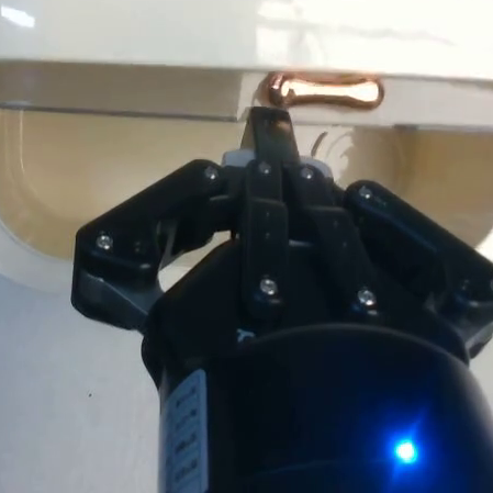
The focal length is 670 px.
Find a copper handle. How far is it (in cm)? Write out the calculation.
Pixel: (325, 90)
Edge pixels: (260, 89), (383, 91)
Span in pixels = √((383 − 260)² + (91 − 89)²) = 123 px
Real span ≈ 4.5 cm
Depth = focal length × real span ÷ span in pixels = 670 × 4.5 ÷ 123 = 24.5 cm
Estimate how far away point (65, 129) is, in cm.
50.4
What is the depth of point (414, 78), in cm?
24.8
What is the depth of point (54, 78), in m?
0.243
